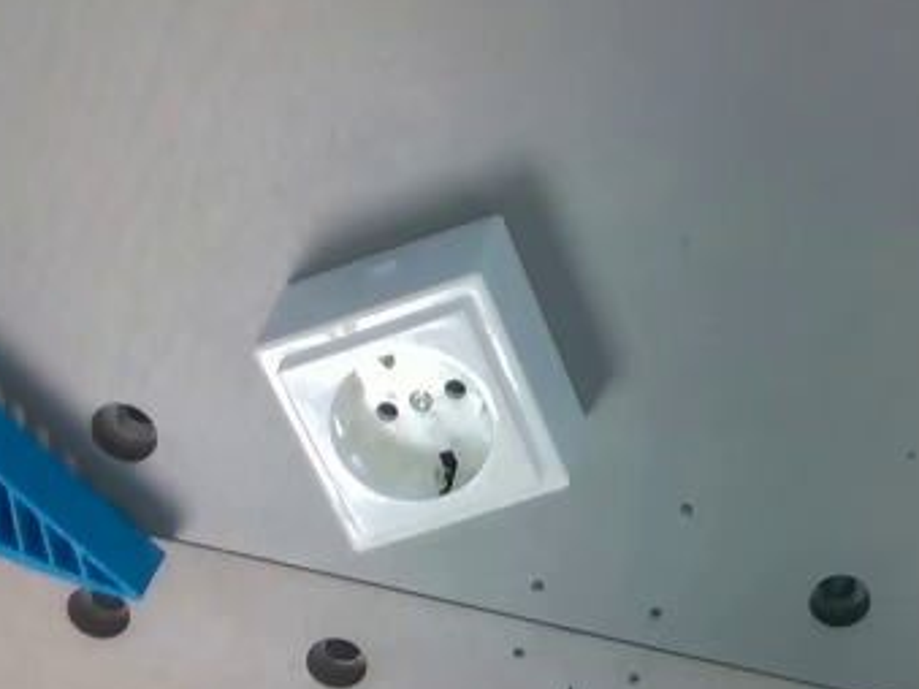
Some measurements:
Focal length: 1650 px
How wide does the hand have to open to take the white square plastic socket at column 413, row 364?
Maybe 7.1cm.
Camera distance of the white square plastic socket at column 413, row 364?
I'd estimate 41.6cm.
